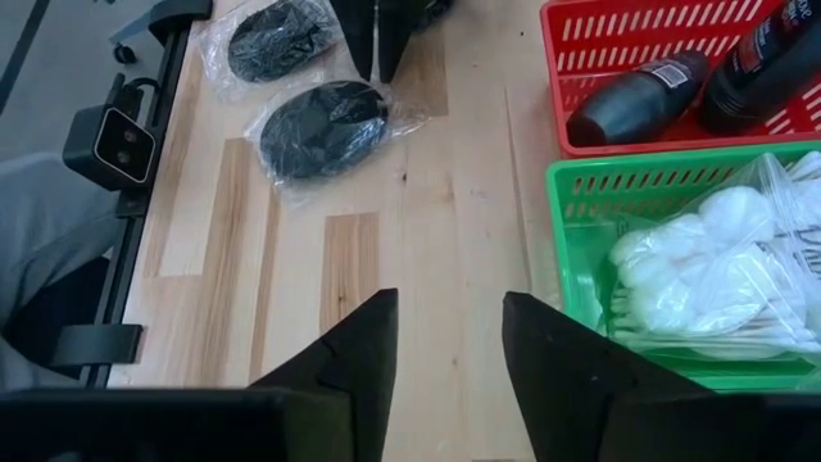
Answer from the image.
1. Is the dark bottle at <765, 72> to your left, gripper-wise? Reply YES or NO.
NO.
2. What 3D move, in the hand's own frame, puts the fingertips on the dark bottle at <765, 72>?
Go 0.176 meters right, 0.058 meters up and 0.138 meters forward.
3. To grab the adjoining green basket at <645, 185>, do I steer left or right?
For the adjoining green basket at <645, 185>, it's right.
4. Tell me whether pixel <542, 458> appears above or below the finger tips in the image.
In the image, pixel <542, 458> is below the finger tips.
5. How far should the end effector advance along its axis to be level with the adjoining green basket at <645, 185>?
Something like 0.128 meters.
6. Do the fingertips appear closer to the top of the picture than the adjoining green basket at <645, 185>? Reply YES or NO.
NO.
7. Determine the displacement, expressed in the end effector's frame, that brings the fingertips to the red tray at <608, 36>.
Using the gripper's own axes, the move from the fingertips to the red tray at <608, 36> is 0.122 meters right, 0.081 meters up and 0.210 meters forward.
